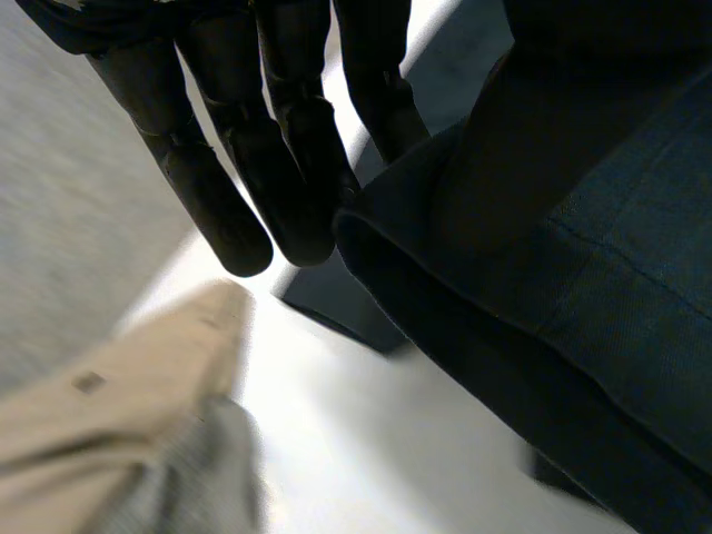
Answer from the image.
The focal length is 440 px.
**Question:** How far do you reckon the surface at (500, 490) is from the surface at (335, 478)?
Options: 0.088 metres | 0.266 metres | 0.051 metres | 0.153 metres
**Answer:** 0.088 metres

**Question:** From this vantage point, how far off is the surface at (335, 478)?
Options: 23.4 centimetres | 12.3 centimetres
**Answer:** 23.4 centimetres

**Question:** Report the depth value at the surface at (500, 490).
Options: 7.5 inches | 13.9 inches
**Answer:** 7.5 inches

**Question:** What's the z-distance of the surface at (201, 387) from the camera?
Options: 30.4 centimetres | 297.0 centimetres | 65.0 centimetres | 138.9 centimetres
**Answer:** 30.4 centimetres

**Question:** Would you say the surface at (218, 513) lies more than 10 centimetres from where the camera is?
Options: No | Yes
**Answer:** Yes

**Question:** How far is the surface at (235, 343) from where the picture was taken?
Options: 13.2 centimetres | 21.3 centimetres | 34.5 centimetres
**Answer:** 34.5 centimetres

